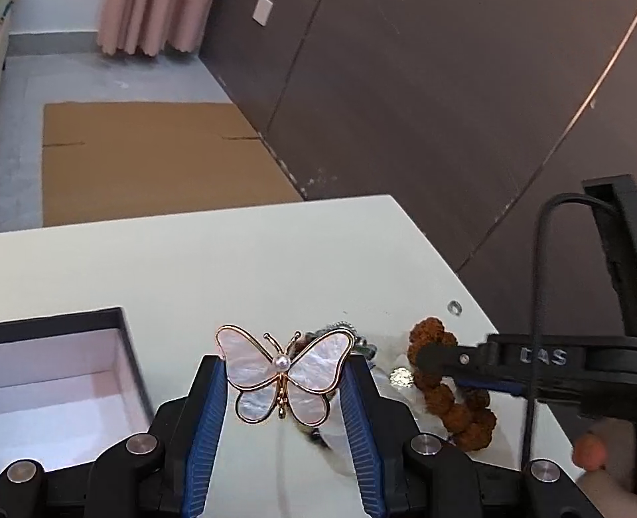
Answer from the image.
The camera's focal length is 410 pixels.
(1) From where the camera stands, is the point at (105,54) or the point at (464,110) closer?
Solution: Between the point at (105,54) and the point at (464,110), the lens is nearest to the point at (464,110).
(2) From where the camera stands, is the point at (95,8) or the point at (509,402) closer?
Solution: Between the point at (95,8) and the point at (509,402), the lens is nearest to the point at (509,402).
(3) From where the camera stands, is the point at (130,158) or the point at (216,68) closer?
Solution: Between the point at (130,158) and the point at (216,68), the lens is nearest to the point at (130,158).
(4) How far apart, point to point, are the point at (95,8) and the point at (464,110) in mm?
Solution: A string stretched from the point at (95,8) to the point at (464,110) would measure 1387 millimeters.
(5) How far away does the point at (166,172) sit from the point where this was shot in mm?
Solution: Relative to the camera, the point at (166,172) sits at a depth of 984 millimeters.
